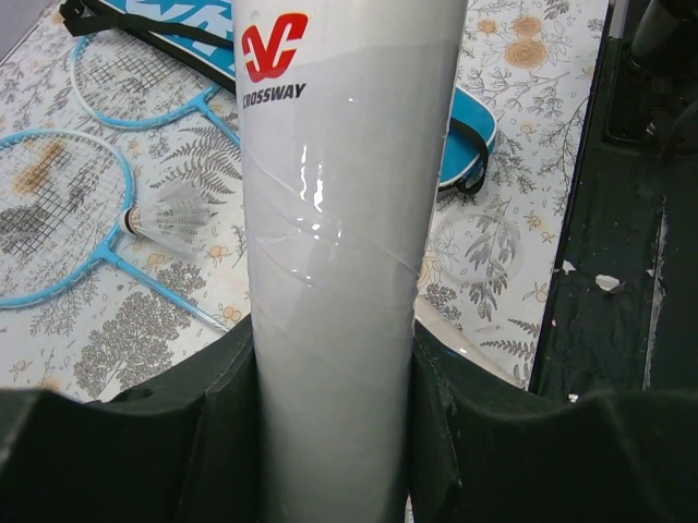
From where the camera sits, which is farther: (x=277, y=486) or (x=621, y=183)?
(x=621, y=183)

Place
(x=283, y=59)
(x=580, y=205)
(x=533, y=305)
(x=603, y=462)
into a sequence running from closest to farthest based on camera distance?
1. (x=603, y=462)
2. (x=283, y=59)
3. (x=533, y=305)
4. (x=580, y=205)

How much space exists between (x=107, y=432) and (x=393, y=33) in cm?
8.1

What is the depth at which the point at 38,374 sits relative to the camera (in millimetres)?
353

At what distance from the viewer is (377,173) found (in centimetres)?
8.7

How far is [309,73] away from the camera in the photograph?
0.275ft

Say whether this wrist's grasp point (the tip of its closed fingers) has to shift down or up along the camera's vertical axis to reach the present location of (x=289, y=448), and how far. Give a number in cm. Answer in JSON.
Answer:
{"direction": "down", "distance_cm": 2.4}

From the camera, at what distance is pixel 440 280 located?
1.087 feet

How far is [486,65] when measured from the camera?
0.420m

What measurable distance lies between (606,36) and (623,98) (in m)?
0.085

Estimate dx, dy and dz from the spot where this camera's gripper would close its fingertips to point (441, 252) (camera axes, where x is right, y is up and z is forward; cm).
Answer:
(8.2, 2.9, 19.2)

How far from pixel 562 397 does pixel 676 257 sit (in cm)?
13.8

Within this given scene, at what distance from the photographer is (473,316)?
31.5 cm

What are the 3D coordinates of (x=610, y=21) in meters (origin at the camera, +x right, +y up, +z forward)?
(0.268, 0.243, 0.420)

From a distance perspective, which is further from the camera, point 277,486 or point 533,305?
point 533,305

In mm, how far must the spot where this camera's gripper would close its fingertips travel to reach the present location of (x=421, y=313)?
158

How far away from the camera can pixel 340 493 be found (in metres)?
0.097

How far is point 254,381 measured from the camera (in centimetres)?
10.9

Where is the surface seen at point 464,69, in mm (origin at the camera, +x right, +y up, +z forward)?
(123, 196, 423)

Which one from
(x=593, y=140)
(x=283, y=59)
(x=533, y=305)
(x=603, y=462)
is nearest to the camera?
(x=603, y=462)

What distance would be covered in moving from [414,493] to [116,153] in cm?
45.6

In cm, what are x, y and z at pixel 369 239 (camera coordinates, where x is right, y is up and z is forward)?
(0.6, 0.5, 8.9)

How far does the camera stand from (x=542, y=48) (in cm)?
41.9

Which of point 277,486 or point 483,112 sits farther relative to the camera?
point 483,112

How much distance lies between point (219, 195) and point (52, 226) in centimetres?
17.5

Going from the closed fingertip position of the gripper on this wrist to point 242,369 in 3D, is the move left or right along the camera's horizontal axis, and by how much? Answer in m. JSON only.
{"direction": "left", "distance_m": 0.021}

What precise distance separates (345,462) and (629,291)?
298 millimetres
